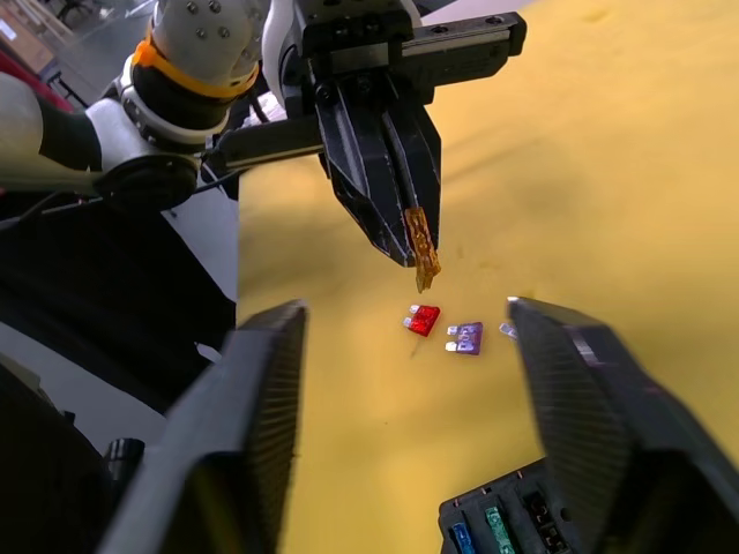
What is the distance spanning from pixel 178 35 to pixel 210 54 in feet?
0.06

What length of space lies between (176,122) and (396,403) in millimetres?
227

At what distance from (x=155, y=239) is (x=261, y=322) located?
0.87 m

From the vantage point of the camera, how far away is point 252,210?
15.20 inches

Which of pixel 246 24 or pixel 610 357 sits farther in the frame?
pixel 246 24

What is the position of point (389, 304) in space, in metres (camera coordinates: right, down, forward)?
(0.014, 0.018, 0.283)

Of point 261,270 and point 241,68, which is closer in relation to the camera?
point 241,68

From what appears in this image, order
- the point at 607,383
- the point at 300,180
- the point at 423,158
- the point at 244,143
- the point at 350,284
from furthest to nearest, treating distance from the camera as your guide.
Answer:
the point at 300,180 > the point at 350,284 > the point at 244,143 > the point at 423,158 > the point at 607,383

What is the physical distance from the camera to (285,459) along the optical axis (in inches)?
2.91

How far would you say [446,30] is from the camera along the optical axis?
6.58 inches

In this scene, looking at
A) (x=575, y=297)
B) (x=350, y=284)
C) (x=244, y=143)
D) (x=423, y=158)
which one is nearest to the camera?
(x=423, y=158)

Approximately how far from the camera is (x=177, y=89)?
0.28 metres

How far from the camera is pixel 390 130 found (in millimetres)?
152

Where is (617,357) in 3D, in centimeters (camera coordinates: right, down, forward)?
(3.9, 1.3, 7.0)

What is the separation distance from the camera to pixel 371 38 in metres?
0.15

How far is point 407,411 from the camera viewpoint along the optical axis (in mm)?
237

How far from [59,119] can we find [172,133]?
0.07 m

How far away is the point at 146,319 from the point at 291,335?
861mm

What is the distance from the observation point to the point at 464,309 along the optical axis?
0.856ft

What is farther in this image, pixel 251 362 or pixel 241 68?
pixel 241 68

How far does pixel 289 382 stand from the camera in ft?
0.25

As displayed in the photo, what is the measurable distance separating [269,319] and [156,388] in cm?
90.8

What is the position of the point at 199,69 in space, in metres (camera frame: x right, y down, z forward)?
(-0.098, -0.121, 0.262)
